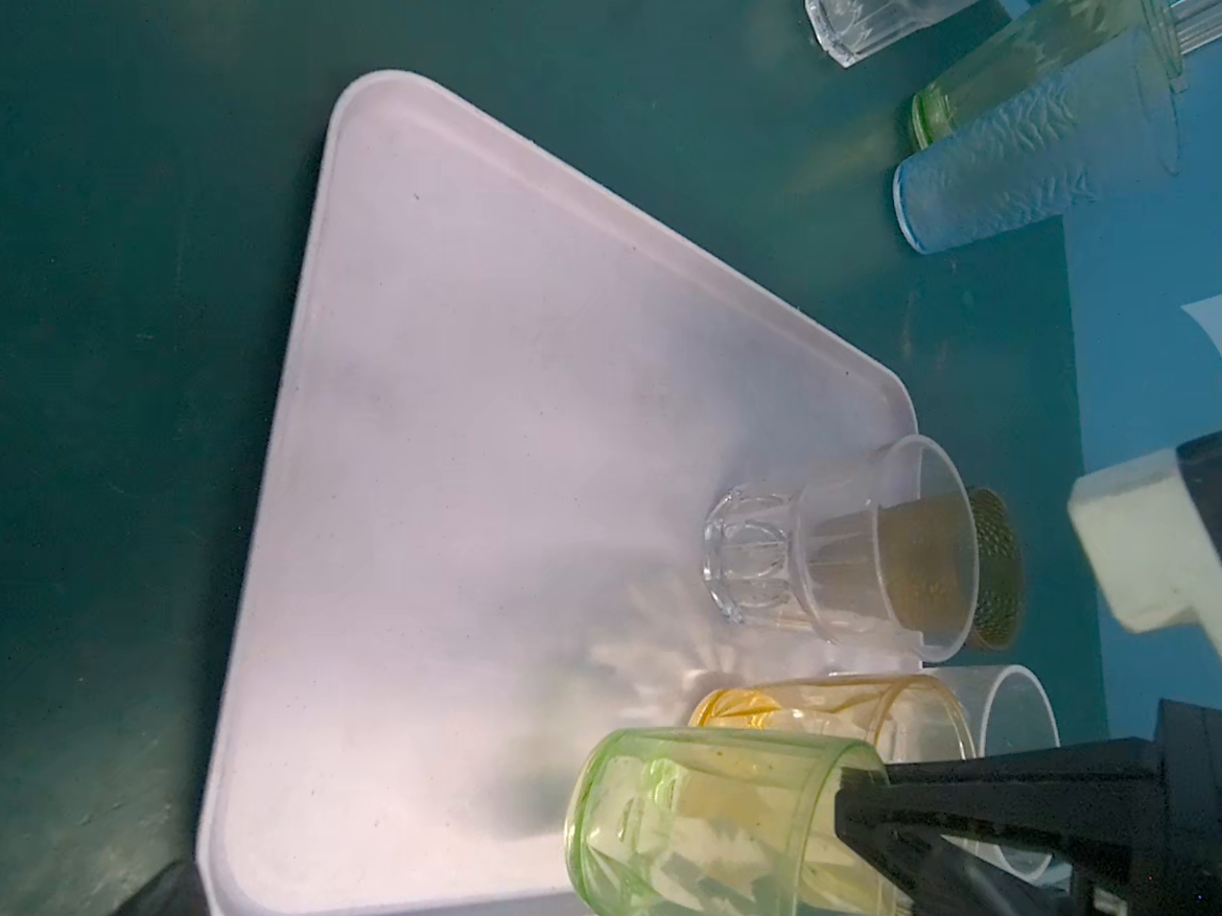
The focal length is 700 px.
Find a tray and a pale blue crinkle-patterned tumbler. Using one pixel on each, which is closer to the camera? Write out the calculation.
Tray: at (543, 376), depth ~ 27.5 cm
Pale blue crinkle-patterned tumbler: at (1079, 141), depth ~ 40.0 cm
Comparison: 27.5 < 40.0
Answer: tray
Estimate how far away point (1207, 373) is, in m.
0.64
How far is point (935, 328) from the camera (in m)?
0.50
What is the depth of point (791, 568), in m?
0.29
